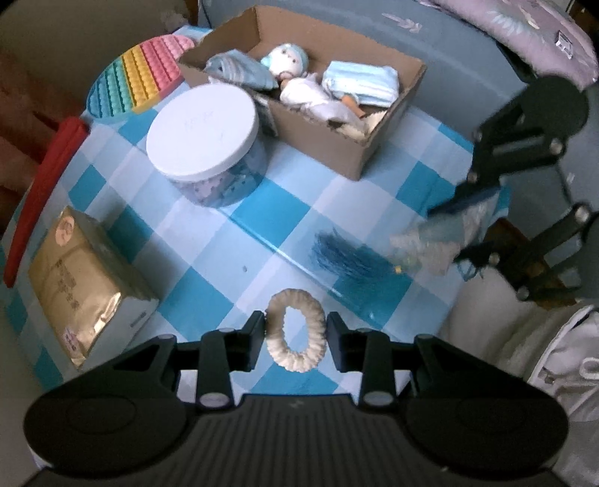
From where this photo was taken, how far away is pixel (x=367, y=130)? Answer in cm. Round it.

23 centimetres

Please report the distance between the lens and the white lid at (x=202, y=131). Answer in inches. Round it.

8 inches

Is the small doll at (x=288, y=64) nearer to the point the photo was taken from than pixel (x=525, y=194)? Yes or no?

Yes

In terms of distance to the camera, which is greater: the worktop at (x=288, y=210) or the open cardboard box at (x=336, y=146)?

The worktop

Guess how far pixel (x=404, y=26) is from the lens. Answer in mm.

470 millimetres

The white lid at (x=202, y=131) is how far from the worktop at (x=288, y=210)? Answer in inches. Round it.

4 inches

